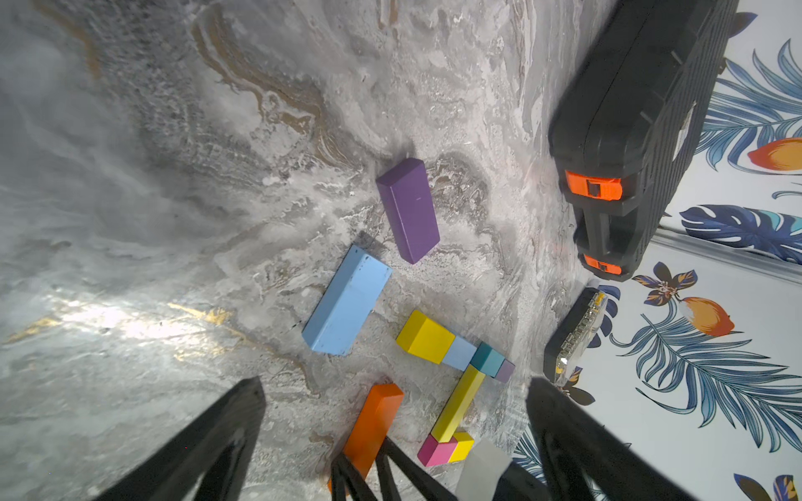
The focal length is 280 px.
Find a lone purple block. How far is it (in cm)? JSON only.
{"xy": [410, 207], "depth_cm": 17.3}
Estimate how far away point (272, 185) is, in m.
0.131
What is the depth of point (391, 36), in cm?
14.6
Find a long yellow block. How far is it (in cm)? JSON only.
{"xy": [460, 403], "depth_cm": 32.8}
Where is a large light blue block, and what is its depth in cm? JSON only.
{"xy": [347, 303], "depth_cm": 16.6}
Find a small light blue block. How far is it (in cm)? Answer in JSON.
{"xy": [458, 353], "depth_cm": 28.1}
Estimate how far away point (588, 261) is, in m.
0.475
